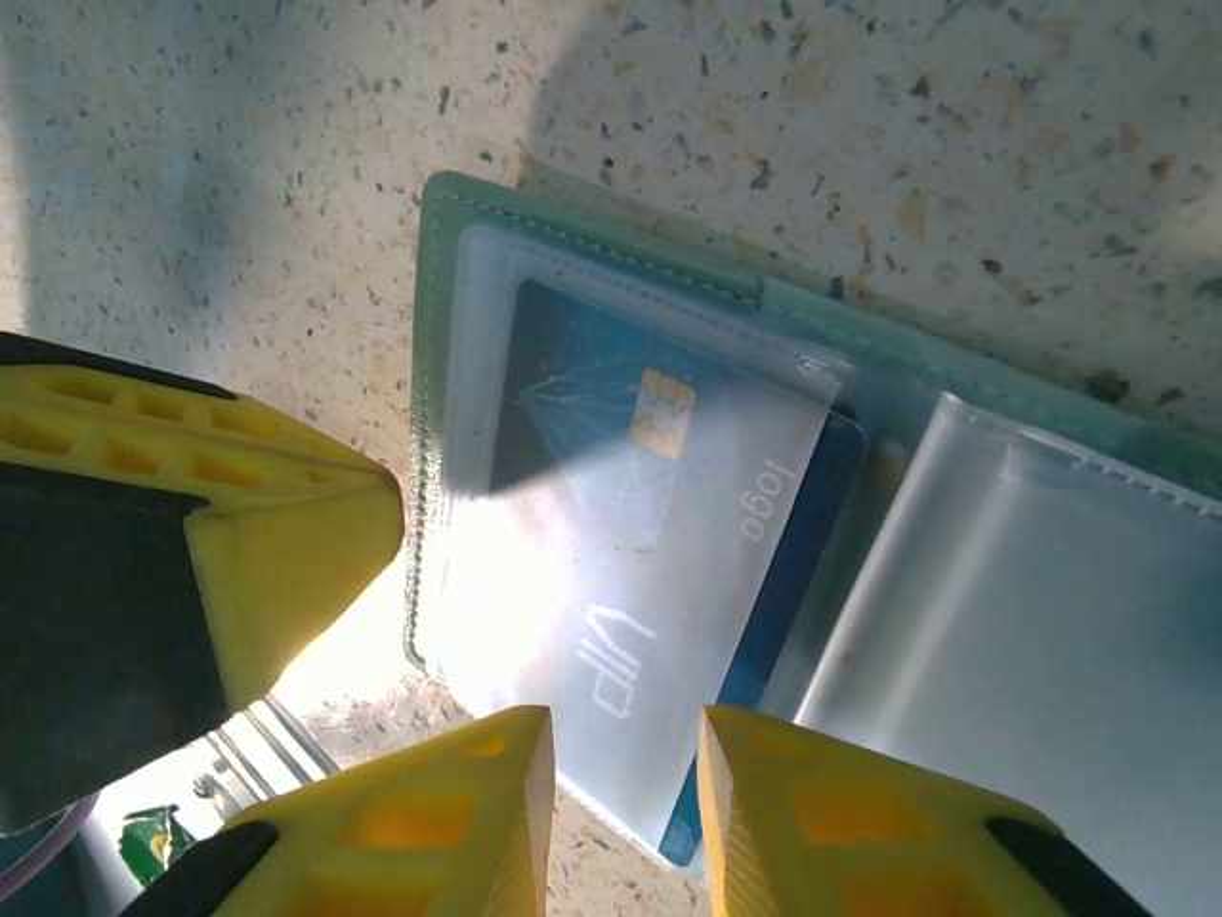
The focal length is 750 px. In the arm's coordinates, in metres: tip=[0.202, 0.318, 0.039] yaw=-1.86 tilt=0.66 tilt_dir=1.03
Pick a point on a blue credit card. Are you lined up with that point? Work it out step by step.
Blue credit card: pixel (631, 516)
Spot straight below the gripper: (713, 665)
Gap right in the picture ≈ -0.015 m
Gap up in the picture ≈ 0.019 m
Picture right, in the arm's axes = (cos(yaw), sin(yaw)) = (cos(-1.86), sin(-1.86)) = (-0.285, -0.958)
Picture up, in the arm's axes = (-sin(yaw), cos(yaw)) = (0.958, -0.285)
Move = gap right × picture right + gap up × picture up = -0.015 × (-0.285, -0.958) + 0.019 × (0.958, -0.285) = (0.022, 0.009) m
Target = tip + move = (0.202, 0.318) + (0.022, 0.009) = (0.224, 0.327) m
Length of the move = √(0.022² + 0.009²) = 0.024 m
Lined up (within 0.02 m)? 0.024 ≥ 0.02, so no
